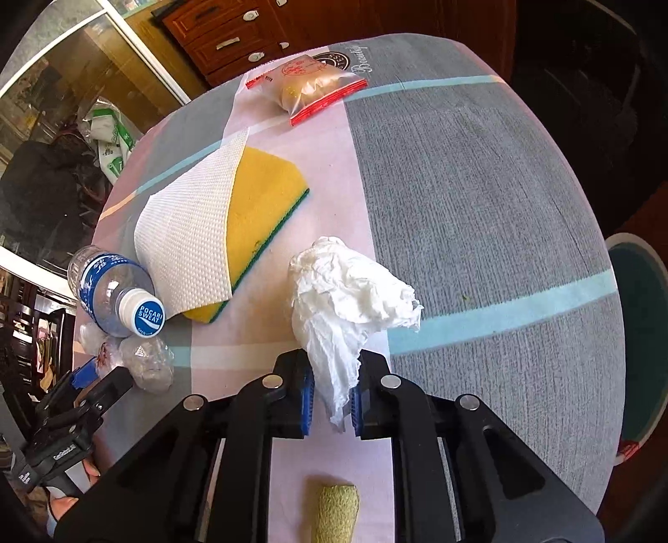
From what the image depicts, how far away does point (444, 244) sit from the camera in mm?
131

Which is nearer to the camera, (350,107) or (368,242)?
(368,242)

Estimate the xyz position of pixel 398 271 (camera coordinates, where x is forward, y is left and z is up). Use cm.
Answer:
(13.4, -3.7, -0.1)

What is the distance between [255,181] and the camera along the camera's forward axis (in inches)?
5.73

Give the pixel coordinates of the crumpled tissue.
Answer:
[350, 292]

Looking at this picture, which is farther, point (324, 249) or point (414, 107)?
point (414, 107)

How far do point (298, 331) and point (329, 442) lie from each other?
0.075m

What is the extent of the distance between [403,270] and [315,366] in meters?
0.076

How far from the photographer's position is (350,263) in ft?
0.305

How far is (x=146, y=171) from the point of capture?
277mm

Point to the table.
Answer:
(479, 188)

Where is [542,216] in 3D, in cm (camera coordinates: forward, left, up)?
(11.5, -13.0, 3.2)

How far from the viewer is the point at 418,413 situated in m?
0.061

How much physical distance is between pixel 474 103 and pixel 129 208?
40.6 centimetres

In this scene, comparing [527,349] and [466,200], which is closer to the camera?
[527,349]

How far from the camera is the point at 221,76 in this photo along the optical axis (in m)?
0.939

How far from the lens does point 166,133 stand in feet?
0.989

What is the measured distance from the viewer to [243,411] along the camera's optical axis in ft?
0.204

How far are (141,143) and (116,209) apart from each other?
16.3cm
